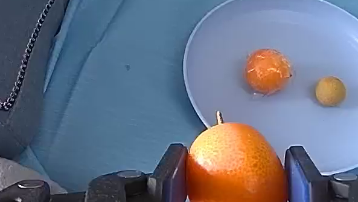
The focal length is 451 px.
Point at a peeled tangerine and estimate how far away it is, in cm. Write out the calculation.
Position in the image: (269, 71)
Opposite edges: (243, 71), (291, 71)
Span in pixels = 291 - 243 = 48 px
True span ~ 4.1 cm
Distance from the camera = focal length * true span / span in pixels = 451 * 4.1 / 48 = 38.5 cm
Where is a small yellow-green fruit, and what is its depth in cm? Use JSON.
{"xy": [329, 91], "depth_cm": 38.3}
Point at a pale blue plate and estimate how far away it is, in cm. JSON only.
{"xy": [349, 41], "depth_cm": 43.5}
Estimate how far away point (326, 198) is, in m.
0.108
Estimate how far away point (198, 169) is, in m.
0.136
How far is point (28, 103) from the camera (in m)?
0.324
